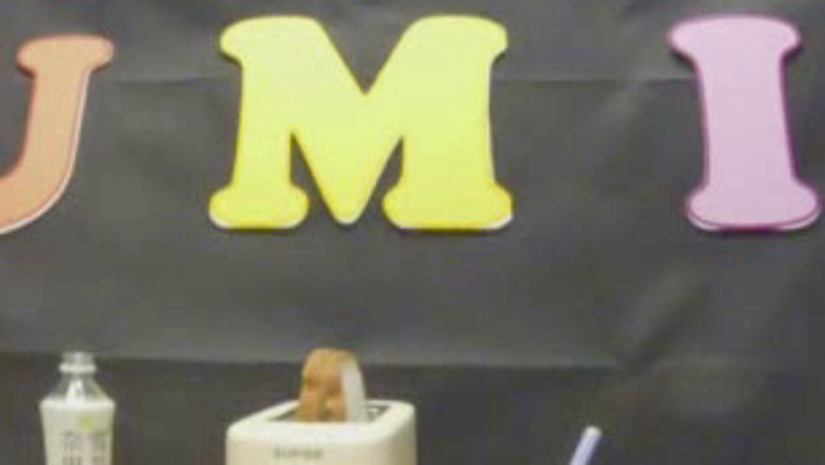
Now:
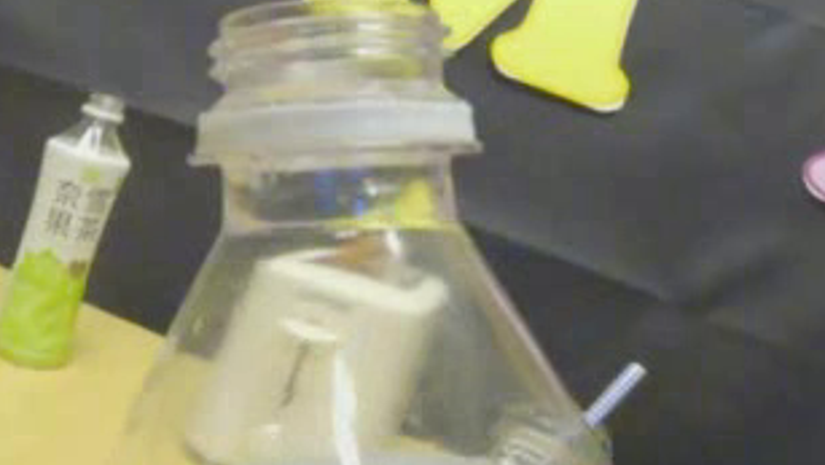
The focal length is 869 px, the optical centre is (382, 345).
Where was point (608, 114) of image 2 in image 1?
[502, 228]
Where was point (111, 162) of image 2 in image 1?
[99, 406]
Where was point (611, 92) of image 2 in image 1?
[497, 209]
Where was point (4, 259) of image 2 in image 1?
out of view
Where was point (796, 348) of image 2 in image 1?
[753, 365]
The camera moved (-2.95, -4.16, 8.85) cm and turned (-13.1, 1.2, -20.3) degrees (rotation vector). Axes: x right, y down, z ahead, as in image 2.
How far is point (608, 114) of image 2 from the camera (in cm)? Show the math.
Match in image 1: (502, 228)
Lens distortion: too large to triangulate
Estimated depth ≈ 80.8 cm
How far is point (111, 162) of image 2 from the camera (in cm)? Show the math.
Match in image 1: (99, 406)
Lens distortion: too large to triangulate
Estimated depth ≈ 58.3 cm
